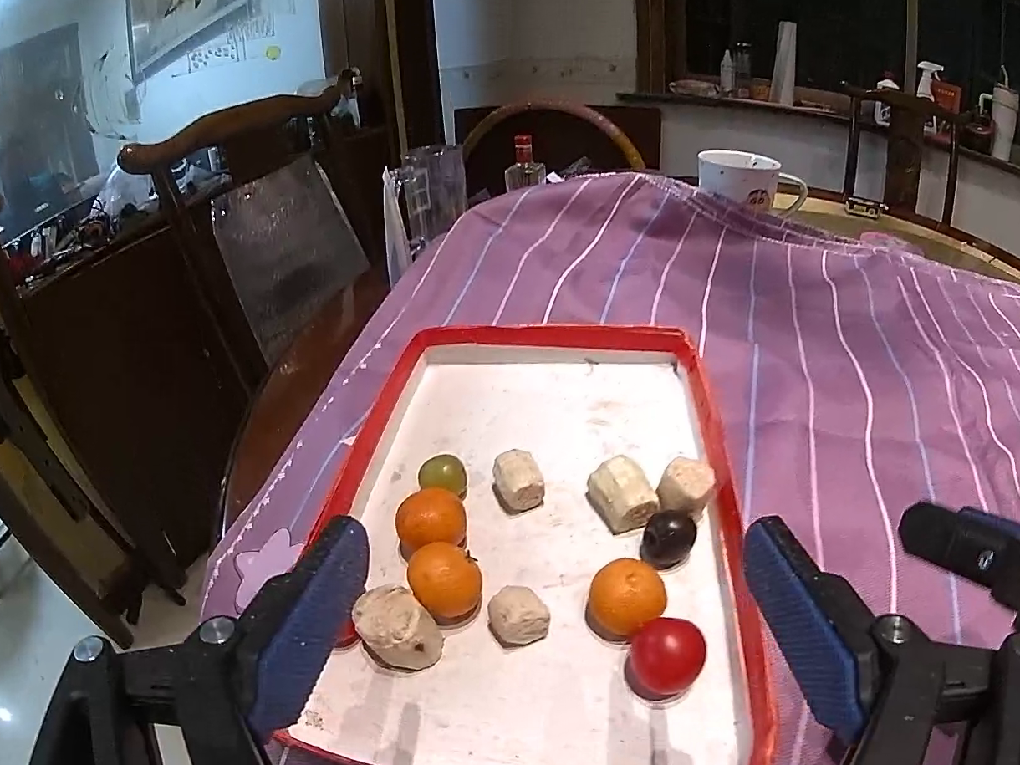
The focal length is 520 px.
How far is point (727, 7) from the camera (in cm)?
130.9
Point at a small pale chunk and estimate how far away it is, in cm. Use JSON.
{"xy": [622, 494], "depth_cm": 24.9}
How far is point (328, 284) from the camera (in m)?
0.739
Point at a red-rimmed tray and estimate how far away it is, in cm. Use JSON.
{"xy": [538, 721], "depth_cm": 17.6}
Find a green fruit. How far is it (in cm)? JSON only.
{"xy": [441, 471], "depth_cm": 26.9}
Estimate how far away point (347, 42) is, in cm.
127.1
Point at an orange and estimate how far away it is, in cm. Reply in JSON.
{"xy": [626, 596], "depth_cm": 19.6}
